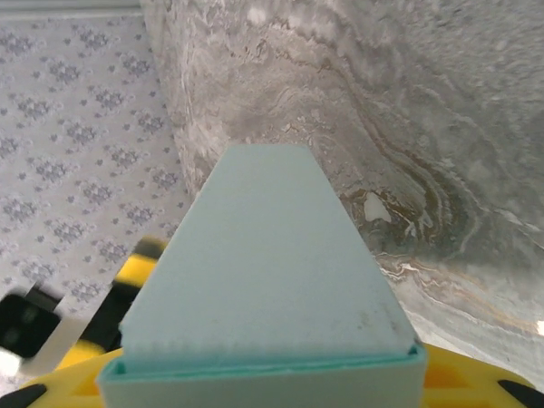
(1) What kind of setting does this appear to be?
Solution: It appears to be indoors, with a marbled grey-brown surface beside an area covered in a small floral pattern.
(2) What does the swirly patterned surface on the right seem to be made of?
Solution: It looks like polished stone such as marble, or a material printed to look like it.
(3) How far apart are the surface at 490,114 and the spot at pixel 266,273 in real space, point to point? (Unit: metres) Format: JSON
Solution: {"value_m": 0.117}
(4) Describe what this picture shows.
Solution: A pale blue-green tapered piece with yellow and black parts around its base is seen close up in front of a marbled surface and a pale floral-patterned area.
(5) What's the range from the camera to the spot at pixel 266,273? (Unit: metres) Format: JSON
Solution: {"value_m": 0.066}
